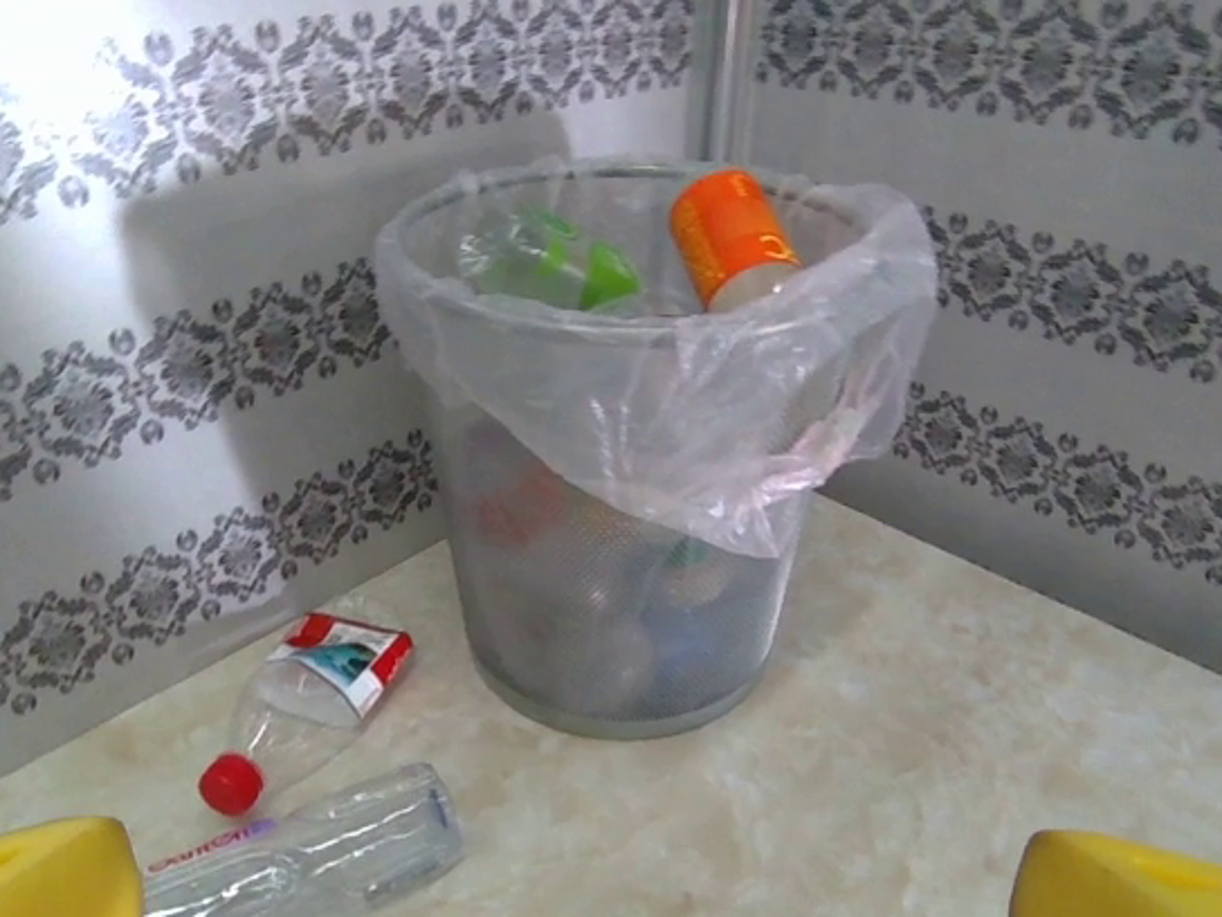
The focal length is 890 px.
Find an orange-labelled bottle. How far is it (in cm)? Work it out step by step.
Location: (740, 257)
Opposite edges: (684, 261), (776, 215)
Size in pixels = √((776 − 684)² + (261 − 215)²) = 103 px
Actual size ≈ 5.6 cm
Depth = focal length × actual size ÷ size in pixels = 890 × 5.6 ÷ 103 = 48.4 cm
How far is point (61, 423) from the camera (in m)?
0.471
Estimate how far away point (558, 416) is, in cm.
38.2
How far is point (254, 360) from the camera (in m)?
0.536
